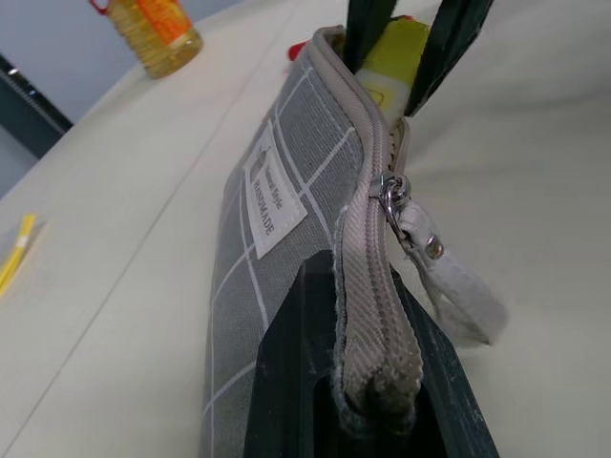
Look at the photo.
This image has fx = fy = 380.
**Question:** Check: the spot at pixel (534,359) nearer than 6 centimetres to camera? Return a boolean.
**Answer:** False

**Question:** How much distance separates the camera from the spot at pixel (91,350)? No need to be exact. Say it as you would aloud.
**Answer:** Twenty-three centimetres

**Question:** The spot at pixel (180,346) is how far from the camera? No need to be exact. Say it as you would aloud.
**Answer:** Nineteen centimetres

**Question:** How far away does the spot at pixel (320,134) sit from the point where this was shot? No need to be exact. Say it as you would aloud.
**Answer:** Twelve centimetres

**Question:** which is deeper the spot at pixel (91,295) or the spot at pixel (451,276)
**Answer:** The spot at pixel (91,295)

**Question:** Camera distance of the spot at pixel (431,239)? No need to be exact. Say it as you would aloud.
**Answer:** Eight centimetres

